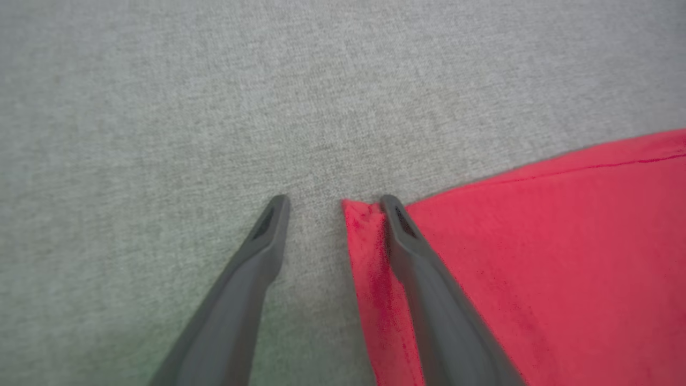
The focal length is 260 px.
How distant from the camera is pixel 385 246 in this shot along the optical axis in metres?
0.093

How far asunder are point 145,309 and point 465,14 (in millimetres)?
182

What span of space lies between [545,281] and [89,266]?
0.539 ft

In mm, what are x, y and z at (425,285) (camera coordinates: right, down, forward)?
(22, 26, 68)

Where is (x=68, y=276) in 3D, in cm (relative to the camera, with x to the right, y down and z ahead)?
(-9.4, 3.1, 8.5)

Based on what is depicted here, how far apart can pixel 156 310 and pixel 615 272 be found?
0.563ft

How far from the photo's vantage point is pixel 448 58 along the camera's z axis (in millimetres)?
117

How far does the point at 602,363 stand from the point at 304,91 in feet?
0.505

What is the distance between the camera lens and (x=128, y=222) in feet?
0.297

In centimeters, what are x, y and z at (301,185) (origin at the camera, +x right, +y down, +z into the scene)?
(-1.5, 0.0, 9.8)

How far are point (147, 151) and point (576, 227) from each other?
170 millimetres

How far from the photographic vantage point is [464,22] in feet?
0.407

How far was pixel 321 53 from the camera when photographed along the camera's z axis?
11.3 cm

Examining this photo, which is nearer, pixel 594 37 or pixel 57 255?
pixel 57 255

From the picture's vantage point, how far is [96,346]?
0.082m

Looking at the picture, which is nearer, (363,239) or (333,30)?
(363,239)

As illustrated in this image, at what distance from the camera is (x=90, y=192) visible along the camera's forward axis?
9.2 cm

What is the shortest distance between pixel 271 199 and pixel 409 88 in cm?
7.3

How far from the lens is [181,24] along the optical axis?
0.112 metres

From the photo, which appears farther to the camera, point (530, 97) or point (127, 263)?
point (530, 97)

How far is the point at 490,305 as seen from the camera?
9.2 centimetres
